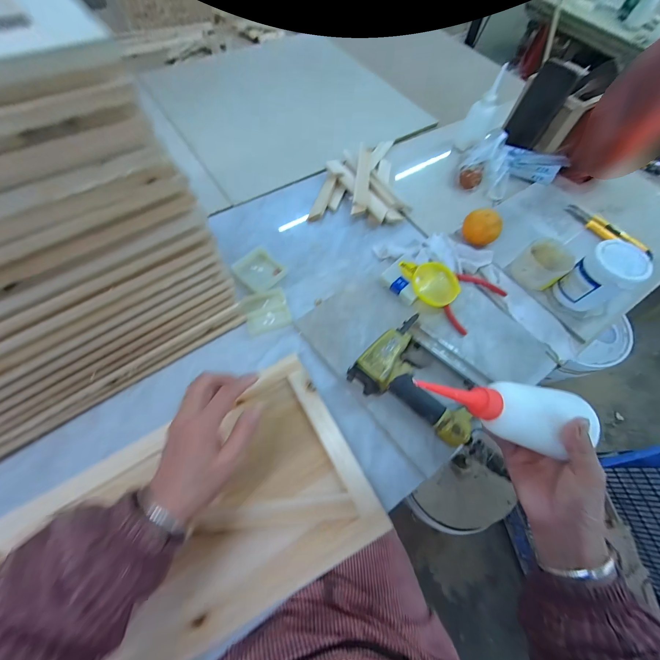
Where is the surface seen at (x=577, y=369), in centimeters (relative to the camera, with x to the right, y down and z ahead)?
(74.7, 11.9, 85.1)

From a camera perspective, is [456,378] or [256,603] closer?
[256,603]

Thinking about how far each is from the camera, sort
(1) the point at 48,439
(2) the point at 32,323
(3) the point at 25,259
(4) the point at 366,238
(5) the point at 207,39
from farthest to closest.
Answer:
(5) the point at 207,39 > (4) the point at 366,238 > (1) the point at 48,439 > (2) the point at 32,323 > (3) the point at 25,259

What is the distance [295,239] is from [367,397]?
0.331m

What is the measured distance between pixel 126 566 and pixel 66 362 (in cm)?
22.5

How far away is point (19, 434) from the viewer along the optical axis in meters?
0.343

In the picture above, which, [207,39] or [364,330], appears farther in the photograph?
[207,39]

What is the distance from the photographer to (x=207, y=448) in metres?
0.243

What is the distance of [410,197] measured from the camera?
2.113ft

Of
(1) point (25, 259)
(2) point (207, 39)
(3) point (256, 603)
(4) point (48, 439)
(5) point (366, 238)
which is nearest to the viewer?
(1) point (25, 259)

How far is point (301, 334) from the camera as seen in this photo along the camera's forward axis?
0.461 meters

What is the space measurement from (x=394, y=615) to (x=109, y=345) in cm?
47.6

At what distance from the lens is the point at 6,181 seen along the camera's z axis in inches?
6.53

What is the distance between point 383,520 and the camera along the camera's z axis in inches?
13.39

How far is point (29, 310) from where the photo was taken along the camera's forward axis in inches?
9.61

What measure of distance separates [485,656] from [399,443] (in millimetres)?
901

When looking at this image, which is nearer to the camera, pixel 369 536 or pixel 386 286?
pixel 369 536

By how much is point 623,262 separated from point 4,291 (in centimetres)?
73.3

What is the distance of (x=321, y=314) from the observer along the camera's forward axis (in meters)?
0.479

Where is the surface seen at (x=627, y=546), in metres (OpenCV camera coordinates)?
(0.965, 0.703, 0.915)

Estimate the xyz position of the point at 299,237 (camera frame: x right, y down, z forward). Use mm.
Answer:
(-60, -180, 552)

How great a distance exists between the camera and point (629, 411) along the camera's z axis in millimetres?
1170

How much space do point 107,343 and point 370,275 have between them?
399 mm
